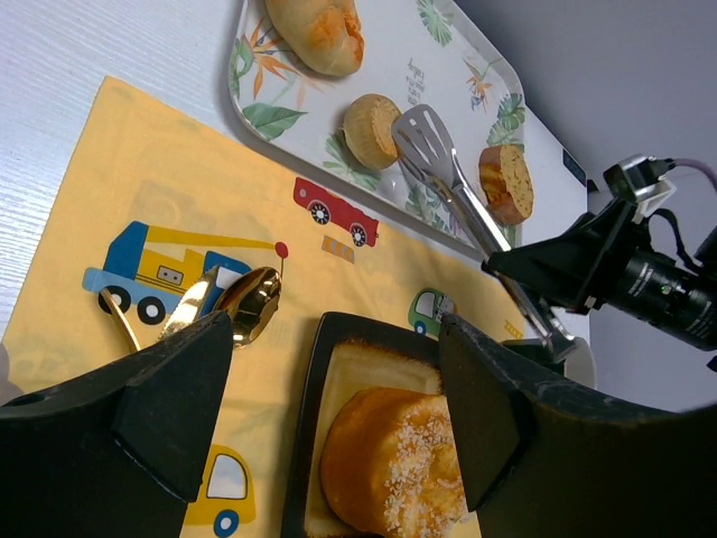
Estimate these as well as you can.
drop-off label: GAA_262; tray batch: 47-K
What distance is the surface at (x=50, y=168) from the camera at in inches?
10.0 in.
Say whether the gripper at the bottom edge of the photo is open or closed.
The gripper is open, with a wide gap between its two black fingers.
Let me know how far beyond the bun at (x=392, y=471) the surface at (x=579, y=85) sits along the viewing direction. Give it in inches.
15.0 in.
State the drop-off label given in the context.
GAA_262
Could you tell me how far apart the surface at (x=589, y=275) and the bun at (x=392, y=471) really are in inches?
8.8 in.
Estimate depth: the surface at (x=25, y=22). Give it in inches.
10.1 in.
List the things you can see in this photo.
A floral tray with pieces of bread, metal tongs held by a black robot gripper, a yellow vehicle-print mat, shiny gold utensils and a dark-rimmed dish holding a bun are in view.
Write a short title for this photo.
Robot grippers over a bread-filled table
